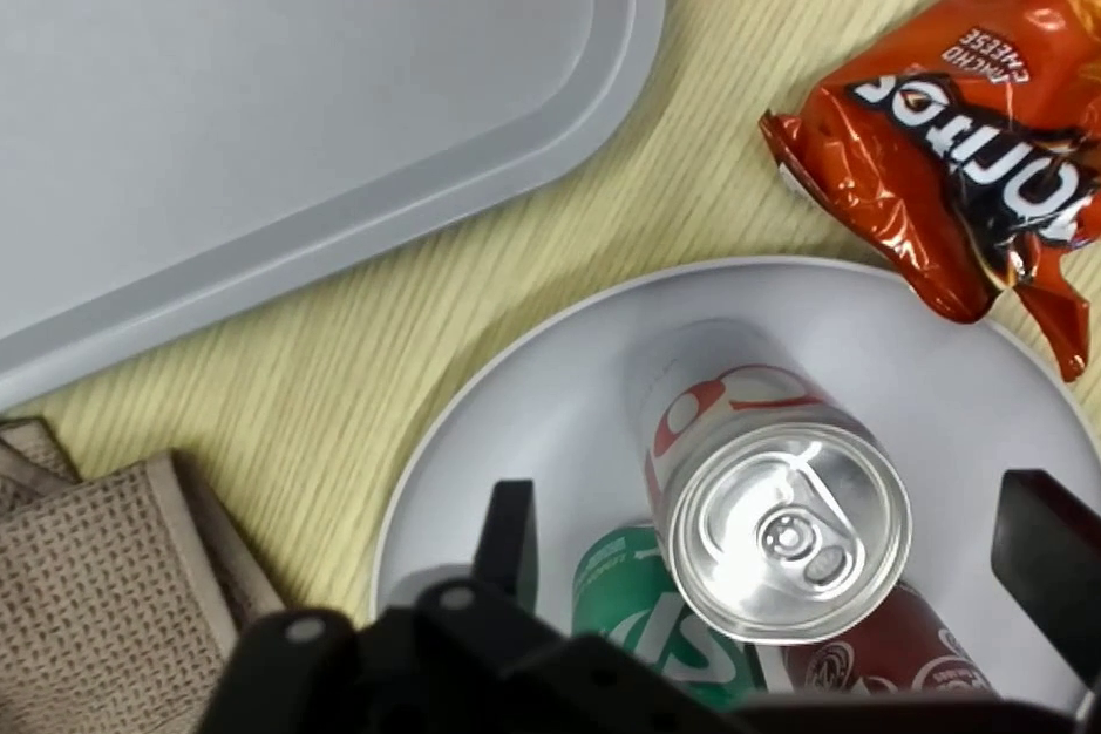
Pretend the robot grabs the brown waffle-weave towel at pixel column 53, row 593 and brings it to the silver can at pixel column 772, row 482. Does the gripper carry it left or right in the frame? right
Taking the green can at pixel column 631, row 607 as the fixed target, in which direction, right or left, must the grey tray at pixel column 131, row 160 travel within the frame? right
In the photo, compared with the green can at pixel column 631, row 607, is the grey tray at pixel column 131, row 160 down or up? up
